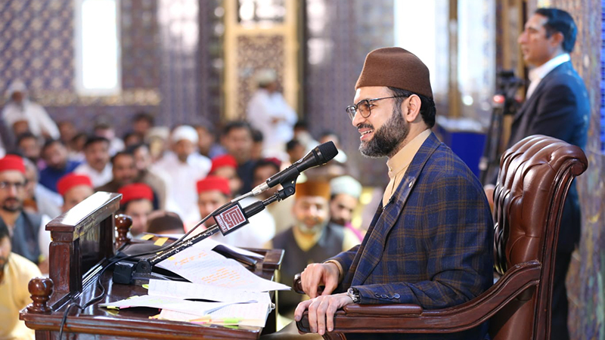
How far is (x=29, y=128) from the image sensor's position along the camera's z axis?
1861 centimetres

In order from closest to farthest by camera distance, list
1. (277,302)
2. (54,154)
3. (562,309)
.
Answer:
(277,302) → (562,309) → (54,154)

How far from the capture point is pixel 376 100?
3744 mm

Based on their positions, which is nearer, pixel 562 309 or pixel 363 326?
pixel 363 326

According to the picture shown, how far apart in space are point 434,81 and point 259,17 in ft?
14.6

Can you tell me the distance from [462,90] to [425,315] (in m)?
10.8

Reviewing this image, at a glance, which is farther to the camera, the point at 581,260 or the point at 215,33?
the point at 215,33

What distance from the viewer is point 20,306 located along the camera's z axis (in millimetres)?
6133

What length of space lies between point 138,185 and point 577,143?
3811 millimetres

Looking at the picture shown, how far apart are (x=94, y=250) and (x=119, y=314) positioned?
66cm

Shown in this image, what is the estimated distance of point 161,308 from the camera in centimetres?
333

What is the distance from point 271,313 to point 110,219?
1.78ft

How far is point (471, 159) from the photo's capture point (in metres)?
12.2

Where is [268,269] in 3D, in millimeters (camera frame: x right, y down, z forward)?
(-100, 289, 4273)

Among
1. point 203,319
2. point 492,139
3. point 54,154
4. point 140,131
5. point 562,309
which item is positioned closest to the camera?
point 203,319

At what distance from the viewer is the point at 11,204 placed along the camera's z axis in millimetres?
8477

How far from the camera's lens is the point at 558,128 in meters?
5.89

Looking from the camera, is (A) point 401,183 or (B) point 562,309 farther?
(B) point 562,309

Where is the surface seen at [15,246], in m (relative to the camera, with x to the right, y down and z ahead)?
(-1.58, 0.42, 8.08)

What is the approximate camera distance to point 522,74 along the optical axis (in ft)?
30.6

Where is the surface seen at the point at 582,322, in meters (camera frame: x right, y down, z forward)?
(1.19, 0.64, 6.22)

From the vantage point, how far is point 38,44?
2078 cm

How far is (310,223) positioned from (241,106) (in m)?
12.4
